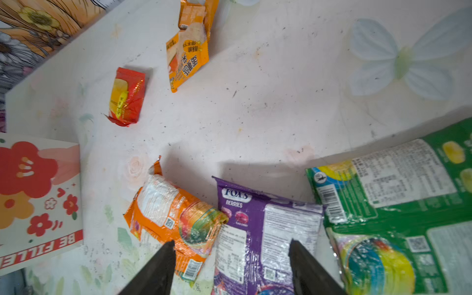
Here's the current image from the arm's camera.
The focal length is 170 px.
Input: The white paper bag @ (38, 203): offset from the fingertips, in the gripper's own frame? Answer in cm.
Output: In the tool frame, the offset from the fingertips to the white paper bag @ (38, 203) is 34.0 centimetres left, 11.4 centimetres down and 16.9 centimetres forward.
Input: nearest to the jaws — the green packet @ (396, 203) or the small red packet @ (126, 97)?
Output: It's the green packet that's closer.
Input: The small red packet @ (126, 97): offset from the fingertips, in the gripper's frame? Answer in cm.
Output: The hand-frame displacement from the fingertips to the small red packet @ (126, 97) is 17.6 centimetres left, 4.5 centimetres up and 23.5 centimetres forward.
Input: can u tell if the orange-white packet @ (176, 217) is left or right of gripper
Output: That's left.
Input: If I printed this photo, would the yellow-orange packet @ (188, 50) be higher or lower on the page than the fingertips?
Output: The yellow-orange packet @ (188, 50) is higher in the photo.
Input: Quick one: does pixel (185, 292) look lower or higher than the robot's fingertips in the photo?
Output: Pixel (185, 292) is lower in the photo.
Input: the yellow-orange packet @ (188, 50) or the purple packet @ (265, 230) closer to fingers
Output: It would be the purple packet.
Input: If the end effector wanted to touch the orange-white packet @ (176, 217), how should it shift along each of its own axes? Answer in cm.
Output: Move 7.0 centimetres left, 7.8 centimetres down and 10.0 centimetres forward.
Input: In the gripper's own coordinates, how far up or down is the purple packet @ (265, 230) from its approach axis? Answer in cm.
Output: For the arm to point straight at the purple packet @ (265, 230), its up/down shift in the end effector's frame is 6.6 centimetres down.
